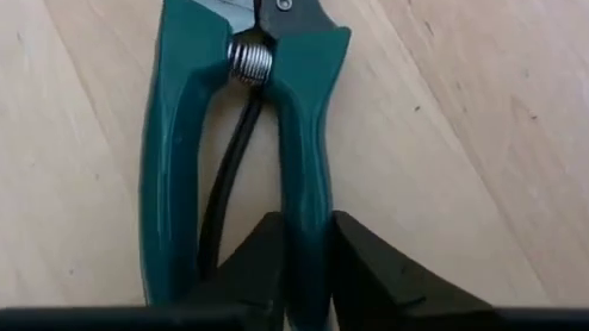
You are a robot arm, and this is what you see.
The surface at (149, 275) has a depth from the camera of 3 in.
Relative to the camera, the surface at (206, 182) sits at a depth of 4 in.
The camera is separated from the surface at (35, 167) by 4 in.
